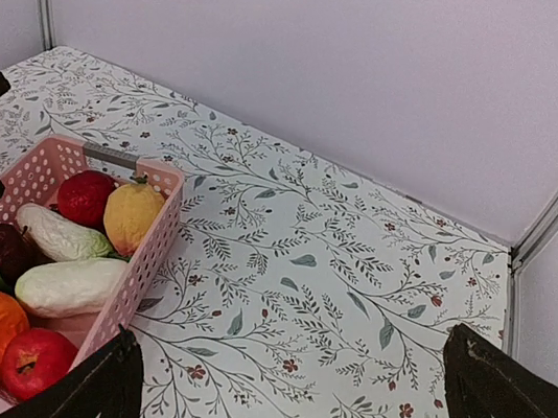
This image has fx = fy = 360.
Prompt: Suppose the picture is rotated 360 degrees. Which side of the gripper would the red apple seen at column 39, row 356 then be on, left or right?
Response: left

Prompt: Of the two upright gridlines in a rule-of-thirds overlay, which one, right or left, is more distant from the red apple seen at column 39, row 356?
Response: right

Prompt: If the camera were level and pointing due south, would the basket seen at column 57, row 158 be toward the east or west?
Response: east

